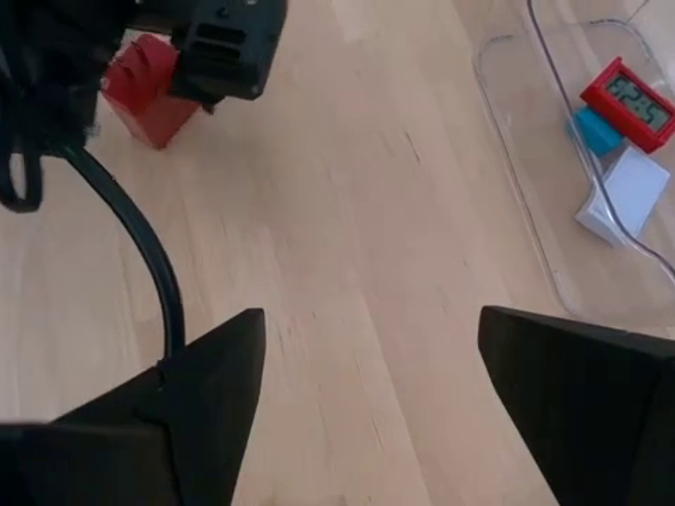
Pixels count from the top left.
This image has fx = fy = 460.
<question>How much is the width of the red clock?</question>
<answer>approximately 35 millimetres</answer>
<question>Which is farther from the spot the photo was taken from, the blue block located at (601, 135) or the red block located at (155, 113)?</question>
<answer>the blue block</answer>
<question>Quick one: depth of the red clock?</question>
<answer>approximately 309 millimetres</answer>
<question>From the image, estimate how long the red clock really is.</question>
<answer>approximately 63 millimetres</answer>
